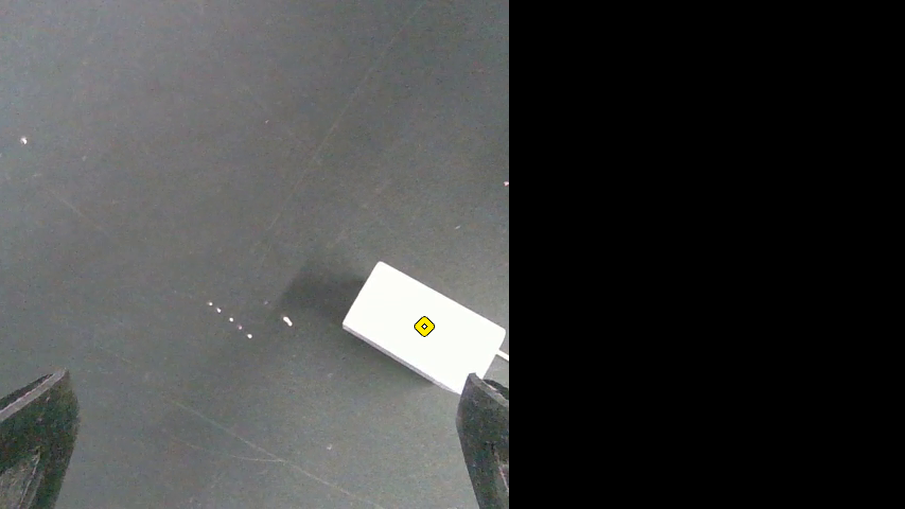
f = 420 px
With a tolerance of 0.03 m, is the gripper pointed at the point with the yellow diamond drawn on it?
no
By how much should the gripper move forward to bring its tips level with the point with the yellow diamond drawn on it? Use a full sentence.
The along-axis distance from the fingertips to the point with the yellow diamond drawn on it works out to 0.055 m.
